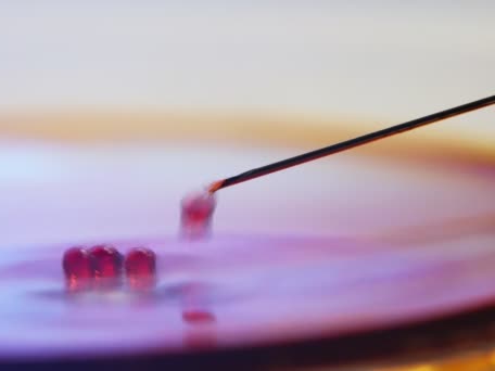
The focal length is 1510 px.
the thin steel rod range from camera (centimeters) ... 13.1
